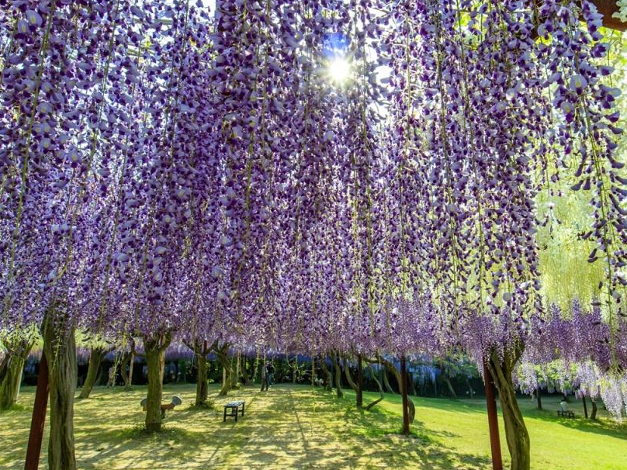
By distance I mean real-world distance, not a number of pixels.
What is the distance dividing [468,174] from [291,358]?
32638mm

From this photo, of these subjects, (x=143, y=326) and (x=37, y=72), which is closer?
(x=37, y=72)

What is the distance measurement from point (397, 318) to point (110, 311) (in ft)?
17.3

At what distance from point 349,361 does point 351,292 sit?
24056mm

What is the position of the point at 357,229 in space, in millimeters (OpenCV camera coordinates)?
(427, -55, 4524)

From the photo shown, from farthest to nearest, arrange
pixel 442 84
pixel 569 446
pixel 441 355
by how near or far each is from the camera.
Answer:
pixel 441 355
pixel 569 446
pixel 442 84

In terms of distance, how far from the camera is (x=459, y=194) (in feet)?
12.5

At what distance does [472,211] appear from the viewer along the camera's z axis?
4.22 meters

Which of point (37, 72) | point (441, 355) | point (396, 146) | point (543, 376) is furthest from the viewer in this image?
point (543, 376)

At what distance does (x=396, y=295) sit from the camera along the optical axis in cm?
661

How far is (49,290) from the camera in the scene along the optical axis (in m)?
6.79

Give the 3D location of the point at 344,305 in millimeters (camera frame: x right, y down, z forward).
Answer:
(467, 1038, 7013)

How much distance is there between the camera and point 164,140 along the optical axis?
3352 mm

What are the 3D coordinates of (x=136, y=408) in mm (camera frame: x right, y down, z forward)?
(-6639, 6627, 19333)

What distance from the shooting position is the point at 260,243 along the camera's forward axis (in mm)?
3841

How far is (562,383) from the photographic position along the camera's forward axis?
70.5ft

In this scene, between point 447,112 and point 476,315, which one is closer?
point 447,112

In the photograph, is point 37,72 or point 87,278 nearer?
point 37,72

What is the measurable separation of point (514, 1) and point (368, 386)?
3473cm

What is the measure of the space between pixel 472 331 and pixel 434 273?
459 cm

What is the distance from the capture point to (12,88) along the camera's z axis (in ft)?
7.70

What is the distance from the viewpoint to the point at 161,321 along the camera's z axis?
968cm

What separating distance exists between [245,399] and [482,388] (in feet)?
66.1
